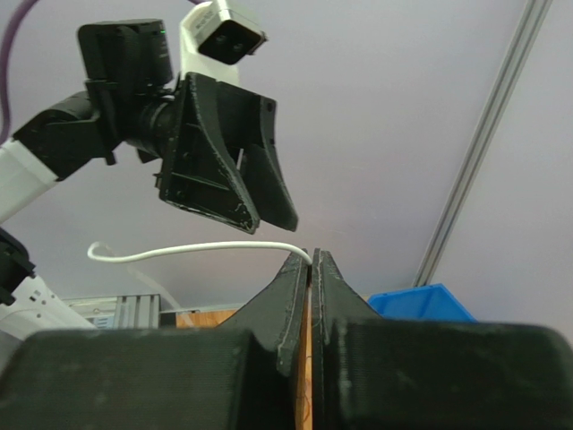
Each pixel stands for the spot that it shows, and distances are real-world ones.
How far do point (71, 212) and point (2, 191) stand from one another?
0.396 m

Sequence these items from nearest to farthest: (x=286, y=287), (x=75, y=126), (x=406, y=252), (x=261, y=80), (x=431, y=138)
1. (x=286, y=287)
2. (x=75, y=126)
3. (x=261, y=80)
4. (x=431, y=138)
5. (x=406, y=252)

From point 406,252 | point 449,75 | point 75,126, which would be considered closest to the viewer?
point 75,126

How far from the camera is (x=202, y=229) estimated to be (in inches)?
34.02

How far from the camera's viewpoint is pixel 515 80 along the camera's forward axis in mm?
806

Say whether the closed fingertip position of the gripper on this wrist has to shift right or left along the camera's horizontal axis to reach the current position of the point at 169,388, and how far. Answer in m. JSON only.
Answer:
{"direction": "left", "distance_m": 0.018}

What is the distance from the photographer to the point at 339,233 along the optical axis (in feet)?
3.145

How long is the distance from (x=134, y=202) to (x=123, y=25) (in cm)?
51.7

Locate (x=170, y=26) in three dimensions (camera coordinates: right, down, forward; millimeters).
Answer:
(-188, -307, 634)

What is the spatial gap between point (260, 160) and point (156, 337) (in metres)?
0.301

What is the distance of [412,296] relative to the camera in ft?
2.970

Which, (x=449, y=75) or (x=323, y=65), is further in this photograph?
(x=449, y=75)

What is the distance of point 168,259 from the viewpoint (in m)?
0.886

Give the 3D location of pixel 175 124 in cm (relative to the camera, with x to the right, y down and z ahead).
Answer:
(-8.4, -6.9, 29.8)

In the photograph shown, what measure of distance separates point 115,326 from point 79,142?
1.920 feet

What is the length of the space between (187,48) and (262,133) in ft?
0.285

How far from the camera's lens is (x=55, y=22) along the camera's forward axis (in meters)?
0.597

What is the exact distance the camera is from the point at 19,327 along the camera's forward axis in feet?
1.660

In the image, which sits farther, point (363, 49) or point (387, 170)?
point (387, 170)

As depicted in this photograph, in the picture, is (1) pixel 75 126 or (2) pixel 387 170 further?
(2) pixel 387 170

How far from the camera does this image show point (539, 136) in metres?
0.758

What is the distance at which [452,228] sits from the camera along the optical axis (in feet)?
3.327

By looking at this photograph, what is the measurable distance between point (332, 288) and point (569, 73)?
0.843 metres

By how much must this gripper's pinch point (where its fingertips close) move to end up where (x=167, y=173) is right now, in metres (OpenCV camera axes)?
(-0.098, -0.048, 0.151)

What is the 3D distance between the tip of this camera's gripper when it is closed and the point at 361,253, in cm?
89.1

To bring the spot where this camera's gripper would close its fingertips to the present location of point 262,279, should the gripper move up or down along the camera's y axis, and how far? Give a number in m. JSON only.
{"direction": "down", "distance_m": 0.145}

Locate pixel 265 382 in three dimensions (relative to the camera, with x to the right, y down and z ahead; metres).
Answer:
(-0.003, 0.021, 0.050)
